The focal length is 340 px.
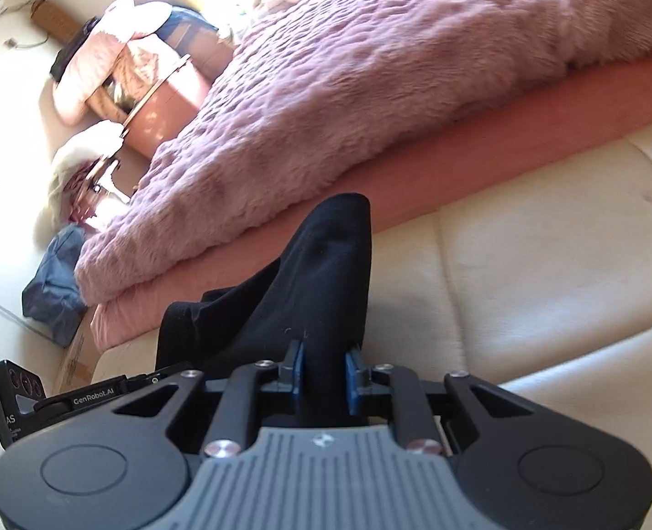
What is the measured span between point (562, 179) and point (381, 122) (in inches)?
6.90

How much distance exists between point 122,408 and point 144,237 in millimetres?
504

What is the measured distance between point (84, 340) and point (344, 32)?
156.7cm

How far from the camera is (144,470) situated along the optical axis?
4.6 centimetres

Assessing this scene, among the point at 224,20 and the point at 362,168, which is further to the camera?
the point at 224,20

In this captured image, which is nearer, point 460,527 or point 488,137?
point 460,527

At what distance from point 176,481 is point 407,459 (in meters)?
0.041

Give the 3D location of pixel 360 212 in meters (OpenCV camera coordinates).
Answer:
(0.019, -0.030, 0.193)

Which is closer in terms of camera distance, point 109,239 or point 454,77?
point 454,77

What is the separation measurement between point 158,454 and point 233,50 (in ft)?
7.910

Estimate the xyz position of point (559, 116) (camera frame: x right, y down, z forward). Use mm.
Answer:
(213, -137, 237)

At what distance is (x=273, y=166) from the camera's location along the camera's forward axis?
1.208 feet

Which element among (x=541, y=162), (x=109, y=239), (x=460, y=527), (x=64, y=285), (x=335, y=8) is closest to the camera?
(x=460, y=527)

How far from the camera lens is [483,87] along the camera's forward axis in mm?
260

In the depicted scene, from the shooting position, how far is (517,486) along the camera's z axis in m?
0.042

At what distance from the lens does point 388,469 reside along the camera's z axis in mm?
51

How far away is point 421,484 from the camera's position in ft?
0.152

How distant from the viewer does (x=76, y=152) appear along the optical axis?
4.329 ft

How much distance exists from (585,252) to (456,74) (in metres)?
0.191

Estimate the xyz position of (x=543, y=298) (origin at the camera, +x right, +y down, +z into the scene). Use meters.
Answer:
(0.150, 0.022, 0.200)

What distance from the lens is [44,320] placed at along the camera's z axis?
1.160 metres

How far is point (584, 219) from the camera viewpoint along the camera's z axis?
0.201 meters

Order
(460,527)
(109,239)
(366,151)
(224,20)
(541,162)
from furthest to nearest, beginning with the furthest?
(224,20) > (109,239) > (366,151) > (541,162) > (460,527)
